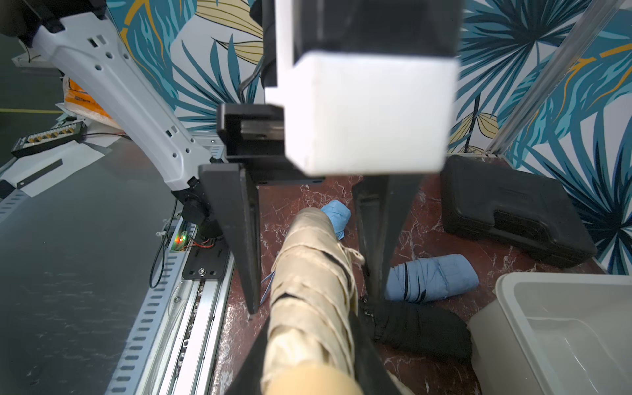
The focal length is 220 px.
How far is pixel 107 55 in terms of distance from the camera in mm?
248

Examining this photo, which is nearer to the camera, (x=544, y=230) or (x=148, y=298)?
(x=148, y=298)

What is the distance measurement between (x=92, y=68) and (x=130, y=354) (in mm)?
351

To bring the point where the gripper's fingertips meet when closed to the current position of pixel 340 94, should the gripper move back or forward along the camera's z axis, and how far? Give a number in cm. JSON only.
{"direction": "back", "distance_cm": 5.2}

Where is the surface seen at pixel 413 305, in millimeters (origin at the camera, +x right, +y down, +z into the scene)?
(157, 158, 337)

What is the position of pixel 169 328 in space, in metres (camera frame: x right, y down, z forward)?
(-0.217, 0.192, 0.341)

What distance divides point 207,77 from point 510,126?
2.740ft

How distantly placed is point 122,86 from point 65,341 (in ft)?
1.157

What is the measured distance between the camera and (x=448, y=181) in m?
0.500

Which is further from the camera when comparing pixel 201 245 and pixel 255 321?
pixel 201 245

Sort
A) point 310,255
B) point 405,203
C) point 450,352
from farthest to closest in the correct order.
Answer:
point 450,352, point 405,203, point 310,255

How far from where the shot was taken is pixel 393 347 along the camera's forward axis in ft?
1.048

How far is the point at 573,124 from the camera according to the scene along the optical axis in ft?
1.674

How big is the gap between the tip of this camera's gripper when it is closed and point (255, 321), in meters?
0.305

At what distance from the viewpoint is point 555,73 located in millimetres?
531

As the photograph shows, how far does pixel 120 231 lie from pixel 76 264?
7.7 cm

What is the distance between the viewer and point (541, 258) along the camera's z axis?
425 millimetres

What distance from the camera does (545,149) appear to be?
1.865 feet

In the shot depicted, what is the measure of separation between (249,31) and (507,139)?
762 millimetres

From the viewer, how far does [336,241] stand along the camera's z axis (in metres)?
0.114

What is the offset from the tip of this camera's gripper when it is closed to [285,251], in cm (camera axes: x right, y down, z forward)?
(-1.2, -2.6, 0.9)

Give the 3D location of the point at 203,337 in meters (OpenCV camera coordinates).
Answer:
(-0.163, 0.203, 0.337)

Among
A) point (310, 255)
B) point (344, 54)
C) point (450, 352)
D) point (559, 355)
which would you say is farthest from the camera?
point (559, 355)

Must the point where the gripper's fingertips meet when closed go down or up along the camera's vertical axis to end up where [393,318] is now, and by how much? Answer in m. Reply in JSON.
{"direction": "down", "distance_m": 0.118}

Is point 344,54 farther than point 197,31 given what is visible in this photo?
No

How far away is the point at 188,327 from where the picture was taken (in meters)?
0.347

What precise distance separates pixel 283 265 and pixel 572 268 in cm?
62.3
